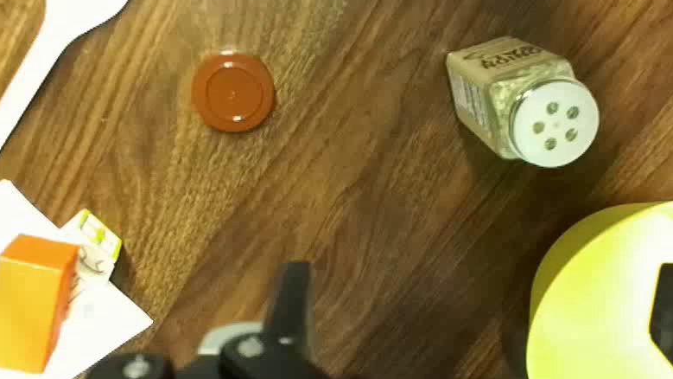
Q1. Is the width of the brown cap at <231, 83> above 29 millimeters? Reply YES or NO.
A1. YES.

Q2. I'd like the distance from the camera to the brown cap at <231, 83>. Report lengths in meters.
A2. 0.347 meters.

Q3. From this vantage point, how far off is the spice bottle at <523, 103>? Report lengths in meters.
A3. 0.278 meters.

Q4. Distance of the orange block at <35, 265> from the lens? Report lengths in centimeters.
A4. 28.8 centimeters.

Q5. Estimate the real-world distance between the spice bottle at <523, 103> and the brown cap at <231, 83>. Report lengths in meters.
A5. 0.160 meters.

